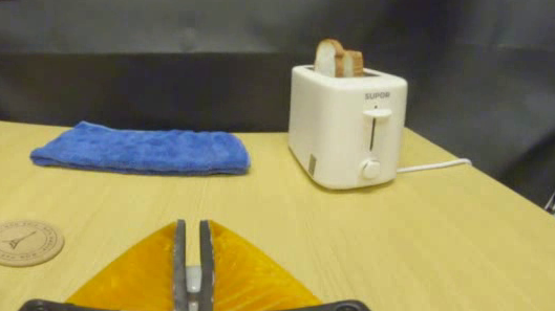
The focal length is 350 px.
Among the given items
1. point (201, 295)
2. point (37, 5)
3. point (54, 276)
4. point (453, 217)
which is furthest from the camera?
point (37, 5)

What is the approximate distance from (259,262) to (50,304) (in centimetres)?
7.3

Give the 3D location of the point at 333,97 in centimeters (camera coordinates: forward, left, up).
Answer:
(41.5, -7.1, 7.9)

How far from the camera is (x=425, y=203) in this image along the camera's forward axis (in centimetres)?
41.3

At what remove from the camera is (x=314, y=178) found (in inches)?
18.68

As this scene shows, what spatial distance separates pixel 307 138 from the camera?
1.658 feet

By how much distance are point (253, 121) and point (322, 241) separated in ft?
1.28

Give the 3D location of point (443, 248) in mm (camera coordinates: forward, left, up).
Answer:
(314, -179, -121)

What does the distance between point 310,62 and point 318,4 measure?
0.13m

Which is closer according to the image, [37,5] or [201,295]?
[201,295]

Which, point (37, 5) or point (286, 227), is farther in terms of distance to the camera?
point (37, 5)

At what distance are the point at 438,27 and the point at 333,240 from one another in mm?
513

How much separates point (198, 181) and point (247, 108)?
0.25 metres

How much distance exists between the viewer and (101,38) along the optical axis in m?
0.58

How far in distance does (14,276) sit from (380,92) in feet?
1.50

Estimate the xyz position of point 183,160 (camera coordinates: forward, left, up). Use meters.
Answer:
(0.491, 0.140, -0.011)

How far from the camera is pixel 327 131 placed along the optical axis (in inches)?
17.16

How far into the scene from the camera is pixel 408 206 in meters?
0.41

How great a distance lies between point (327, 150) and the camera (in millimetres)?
443

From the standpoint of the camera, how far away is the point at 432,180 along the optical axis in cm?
47.7

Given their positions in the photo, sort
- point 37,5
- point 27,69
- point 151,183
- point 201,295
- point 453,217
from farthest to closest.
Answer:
point 27,69
point 37,5
point 151,183
point 453,217
point 201,295

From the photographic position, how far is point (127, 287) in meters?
0.10

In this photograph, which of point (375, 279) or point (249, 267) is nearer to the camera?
point (249, 267)
